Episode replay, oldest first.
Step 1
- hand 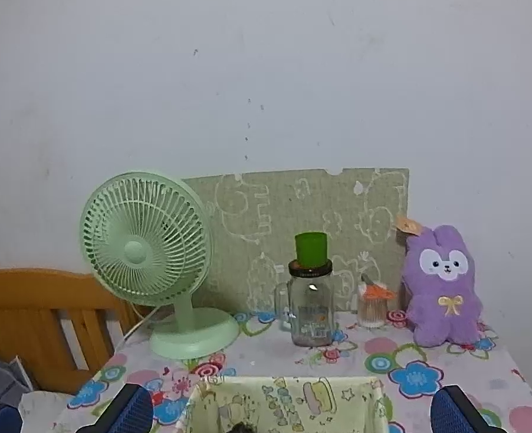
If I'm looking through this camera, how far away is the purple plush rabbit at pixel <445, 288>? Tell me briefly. Depth: 21.4 in.
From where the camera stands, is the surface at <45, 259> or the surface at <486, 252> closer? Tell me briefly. The surface at <486, 252>, I think.
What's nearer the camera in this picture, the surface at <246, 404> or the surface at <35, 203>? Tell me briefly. The surface at <246, 404> is closer to the camera.
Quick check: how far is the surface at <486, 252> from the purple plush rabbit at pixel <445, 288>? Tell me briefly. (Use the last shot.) Approximately 7.1 in.
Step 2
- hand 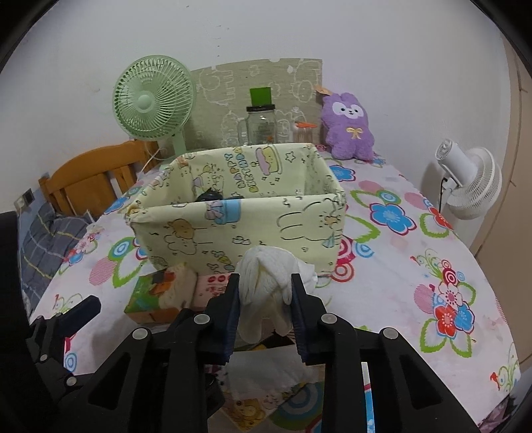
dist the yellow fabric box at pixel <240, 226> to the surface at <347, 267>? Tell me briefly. roughly 5.2 in
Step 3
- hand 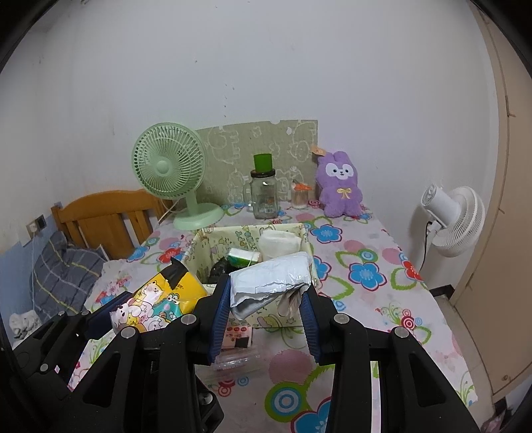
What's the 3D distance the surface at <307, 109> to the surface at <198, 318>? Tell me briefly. About 26.5 in apart.
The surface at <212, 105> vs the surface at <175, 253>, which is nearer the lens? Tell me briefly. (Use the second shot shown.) The surface at <175, 253>, it seems.
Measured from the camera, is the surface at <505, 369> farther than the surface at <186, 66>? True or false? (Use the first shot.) False.
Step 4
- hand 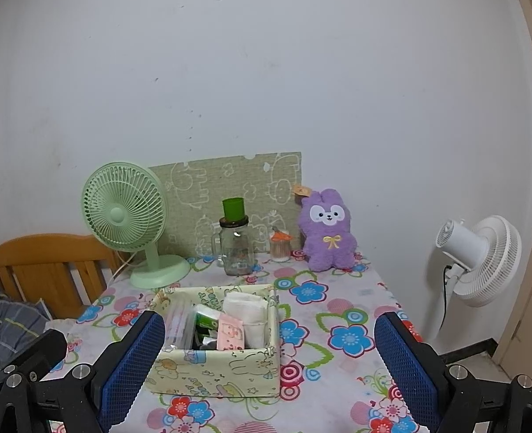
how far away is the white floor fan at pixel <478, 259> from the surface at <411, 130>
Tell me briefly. Close to 16.9 in.
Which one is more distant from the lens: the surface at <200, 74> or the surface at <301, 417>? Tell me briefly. Farther: the surface at <200, 74>
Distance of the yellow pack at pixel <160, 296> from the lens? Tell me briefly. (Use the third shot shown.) 4.7 in or so.
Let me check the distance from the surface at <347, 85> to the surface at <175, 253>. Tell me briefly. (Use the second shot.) Approximately 25.2 in.
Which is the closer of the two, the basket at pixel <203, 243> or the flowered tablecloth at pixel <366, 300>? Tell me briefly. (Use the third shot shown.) Closer: the flowered tablecloth
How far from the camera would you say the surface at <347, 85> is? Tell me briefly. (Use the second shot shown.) Looks like 18.6 in.
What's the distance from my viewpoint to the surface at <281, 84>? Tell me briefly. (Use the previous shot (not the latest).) 21.2 in, roughly.
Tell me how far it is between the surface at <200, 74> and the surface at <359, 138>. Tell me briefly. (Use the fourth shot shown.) Somewhere around 18.7 in.
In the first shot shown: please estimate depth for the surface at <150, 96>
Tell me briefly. About 27.2 in.
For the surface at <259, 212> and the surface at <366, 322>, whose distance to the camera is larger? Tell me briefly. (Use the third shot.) The surface at <259, 212> is further.
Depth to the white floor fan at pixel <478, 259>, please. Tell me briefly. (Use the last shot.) Somewhere near 23.4 in.
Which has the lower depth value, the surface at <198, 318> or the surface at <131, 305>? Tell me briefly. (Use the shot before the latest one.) Closer: the surface at <198, 318>
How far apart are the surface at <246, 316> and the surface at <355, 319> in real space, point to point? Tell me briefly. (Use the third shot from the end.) Estimated: 4.4 in.
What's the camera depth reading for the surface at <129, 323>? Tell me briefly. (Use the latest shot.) 19.1 in from the camera.
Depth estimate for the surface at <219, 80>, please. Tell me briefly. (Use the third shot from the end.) It's about 19.2 in away.
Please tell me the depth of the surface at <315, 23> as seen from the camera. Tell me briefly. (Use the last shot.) Roughly 24.4 in from the viewpoint.
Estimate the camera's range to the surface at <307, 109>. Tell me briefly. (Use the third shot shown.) Its depth is about 22.7 in.
